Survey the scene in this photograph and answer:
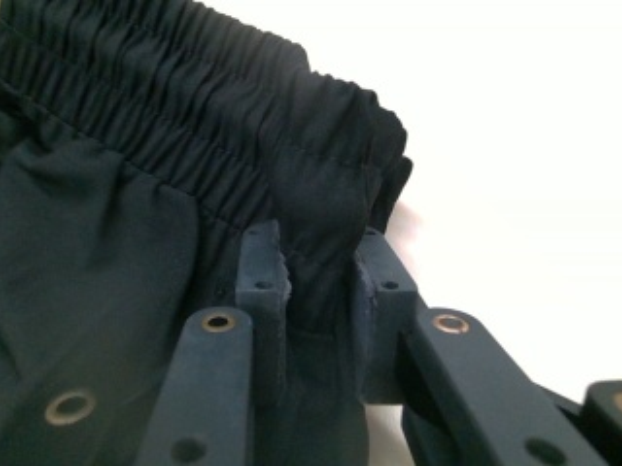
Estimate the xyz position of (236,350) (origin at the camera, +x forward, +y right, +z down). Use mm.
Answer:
(63, -11, 18)

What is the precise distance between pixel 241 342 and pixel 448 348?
0.102ft

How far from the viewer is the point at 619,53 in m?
0.178

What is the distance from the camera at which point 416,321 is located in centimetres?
7.2

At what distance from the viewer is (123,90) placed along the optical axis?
0.145 meters

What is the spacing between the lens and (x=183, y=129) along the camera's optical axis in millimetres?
142

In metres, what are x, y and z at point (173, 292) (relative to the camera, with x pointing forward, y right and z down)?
(0.117, -0.039, 0.017)

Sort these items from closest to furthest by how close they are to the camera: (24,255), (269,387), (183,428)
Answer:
(183,428), (269,387), (24,255)

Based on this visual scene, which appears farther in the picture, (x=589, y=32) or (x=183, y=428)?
(x=589, y=32)

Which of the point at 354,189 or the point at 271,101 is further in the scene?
the point at 271,101

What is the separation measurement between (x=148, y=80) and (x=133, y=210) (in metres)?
0.045

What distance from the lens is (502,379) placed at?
59 millimetres

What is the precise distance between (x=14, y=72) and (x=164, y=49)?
0.060 m

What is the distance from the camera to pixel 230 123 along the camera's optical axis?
0.132 metres

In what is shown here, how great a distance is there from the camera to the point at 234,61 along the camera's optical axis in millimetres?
138

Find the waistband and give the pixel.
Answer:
(152,107)

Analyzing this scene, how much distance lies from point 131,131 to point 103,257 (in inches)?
1.83

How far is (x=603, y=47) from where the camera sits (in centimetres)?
18.0
